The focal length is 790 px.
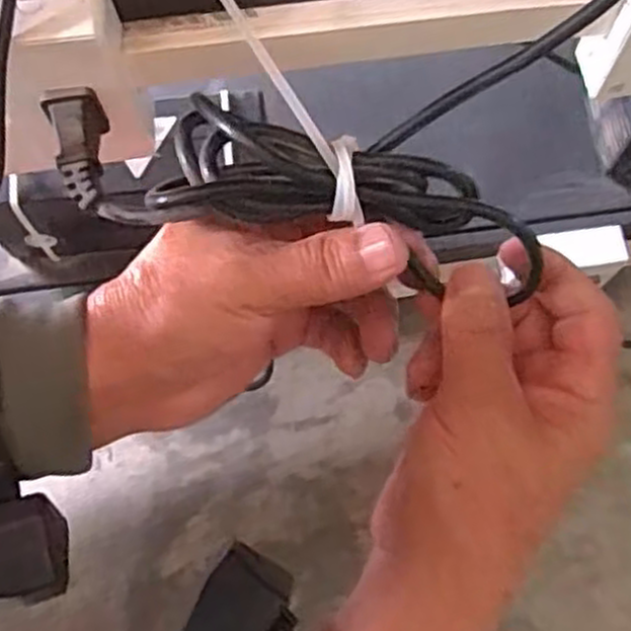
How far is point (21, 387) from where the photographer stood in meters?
0.282

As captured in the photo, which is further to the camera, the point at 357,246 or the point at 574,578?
the point at 574,578

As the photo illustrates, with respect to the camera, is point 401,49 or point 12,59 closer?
point 12,59

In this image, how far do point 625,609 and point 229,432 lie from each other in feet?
1.130

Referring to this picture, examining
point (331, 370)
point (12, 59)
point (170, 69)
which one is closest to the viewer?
point (12, 59)

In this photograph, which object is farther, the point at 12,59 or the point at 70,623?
the point at 70,623

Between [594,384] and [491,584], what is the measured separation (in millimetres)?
77

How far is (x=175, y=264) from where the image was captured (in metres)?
0.285

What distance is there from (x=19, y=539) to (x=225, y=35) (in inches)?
7.38

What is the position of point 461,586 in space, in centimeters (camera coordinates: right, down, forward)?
(4.8, 8.8, 27.0)

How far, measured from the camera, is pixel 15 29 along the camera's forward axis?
10.14 inches

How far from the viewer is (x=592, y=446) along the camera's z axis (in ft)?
0.918

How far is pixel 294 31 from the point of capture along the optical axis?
286mm

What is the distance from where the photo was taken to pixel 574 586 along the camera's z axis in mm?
637

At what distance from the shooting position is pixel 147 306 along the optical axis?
283 millimetres

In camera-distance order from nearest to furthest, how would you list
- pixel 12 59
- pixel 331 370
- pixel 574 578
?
pixel 12 59 → pixel 574 578 → pixel 331 370

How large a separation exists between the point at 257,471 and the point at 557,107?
38.2 cm

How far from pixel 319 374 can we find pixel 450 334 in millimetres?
423

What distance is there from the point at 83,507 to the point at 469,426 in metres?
0.492

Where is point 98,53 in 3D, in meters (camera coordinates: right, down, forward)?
(-0.074, -0.090, 0.269)

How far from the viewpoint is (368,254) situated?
0.275 metres

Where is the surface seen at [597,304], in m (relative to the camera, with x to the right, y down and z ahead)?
(0.107, -0.004, 0.298)

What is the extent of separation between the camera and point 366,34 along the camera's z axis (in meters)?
0.290
